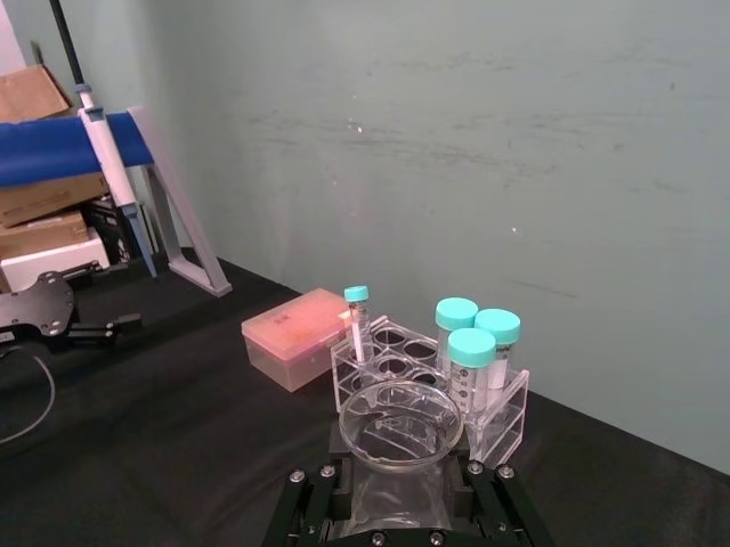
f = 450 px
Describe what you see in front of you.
A gripper holds a clear container over a black-covered table, near a clear rack of teal-capped tubes, a pink-lidded box and a pipette on a stand, with a grey-green wall behind.
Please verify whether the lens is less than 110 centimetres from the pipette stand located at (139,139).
Yes.
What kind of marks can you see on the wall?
Dark scuffs and small white chips
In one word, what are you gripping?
Beaker
